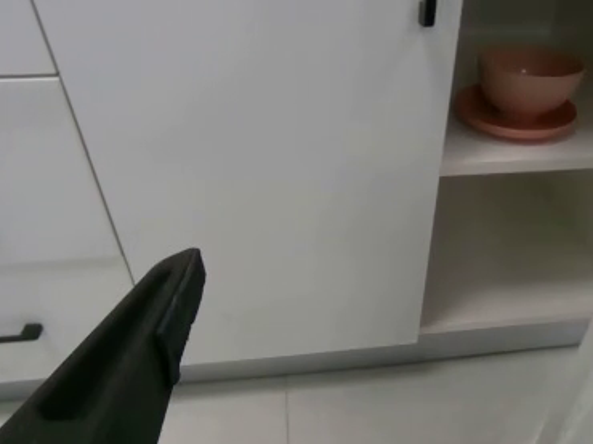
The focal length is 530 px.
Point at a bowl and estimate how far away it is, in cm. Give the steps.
Pixel: (544, 80)
Opposite edges: (481, 83), (579, 83)
Size in the image = 579 − 481 = 98 px
Physical size ≈ 12.5 cm
Distance = focal length × physical size ÷ size in the image = 530 × 12.5 ÷ 98 = 67.6 cm
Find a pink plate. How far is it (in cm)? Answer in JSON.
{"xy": [544, 129], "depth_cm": 69.5}
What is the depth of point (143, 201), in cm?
59.0
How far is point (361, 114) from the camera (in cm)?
55.4
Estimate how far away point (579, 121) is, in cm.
74.7
